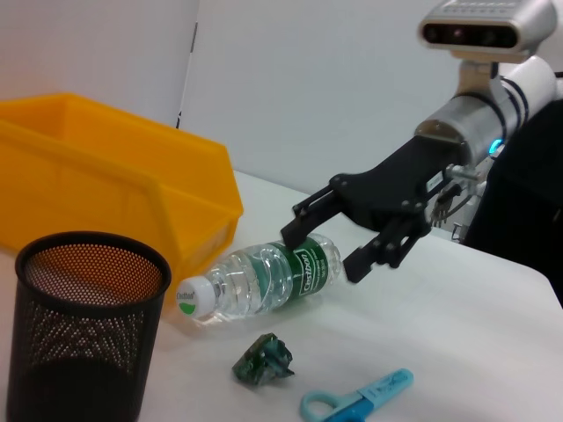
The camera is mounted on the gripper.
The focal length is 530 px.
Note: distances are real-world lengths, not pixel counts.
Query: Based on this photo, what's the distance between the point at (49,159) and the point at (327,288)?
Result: 29.8 cm
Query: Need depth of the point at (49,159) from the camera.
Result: Somewhere near 43.1 cm.
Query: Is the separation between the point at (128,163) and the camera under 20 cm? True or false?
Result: False.
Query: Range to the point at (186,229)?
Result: That's 55.1 cm.
